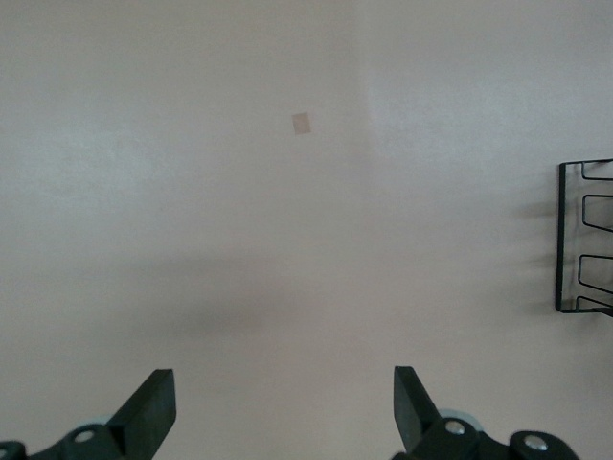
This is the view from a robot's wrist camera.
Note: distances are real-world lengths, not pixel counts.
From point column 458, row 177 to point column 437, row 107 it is 10.6 cm.
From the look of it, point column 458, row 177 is 54.7 cm from the camera.
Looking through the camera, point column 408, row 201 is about 55.5 cm away.
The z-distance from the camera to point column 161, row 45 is 54.2 cm.
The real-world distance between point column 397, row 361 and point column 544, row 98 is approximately 44.7 cm.
